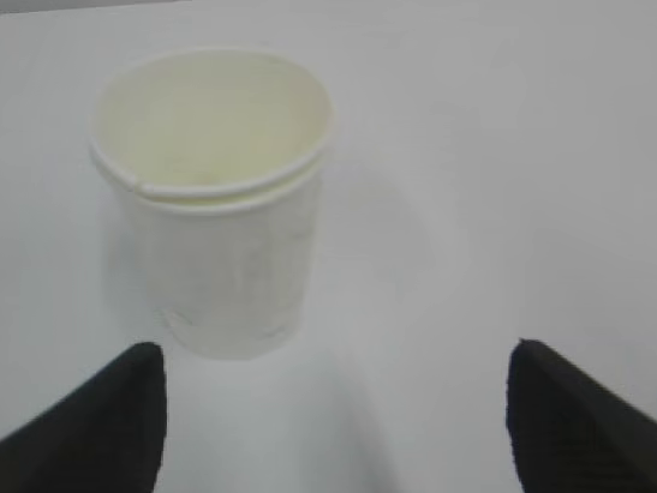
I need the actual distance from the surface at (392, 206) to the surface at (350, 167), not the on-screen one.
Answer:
Roughly 1.4 in in a straight line.
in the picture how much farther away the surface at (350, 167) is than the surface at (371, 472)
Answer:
I'd say 4.4 in.
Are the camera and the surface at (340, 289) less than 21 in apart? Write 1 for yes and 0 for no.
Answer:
1
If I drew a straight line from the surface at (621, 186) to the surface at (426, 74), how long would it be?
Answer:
My estimate is 5.4 in.
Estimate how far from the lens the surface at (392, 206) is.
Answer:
It's about 11.1 in away.
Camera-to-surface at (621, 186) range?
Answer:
11.9 in from the camera.
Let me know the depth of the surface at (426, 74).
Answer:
The depth is 14.7 in.
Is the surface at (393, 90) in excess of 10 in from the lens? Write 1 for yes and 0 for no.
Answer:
1
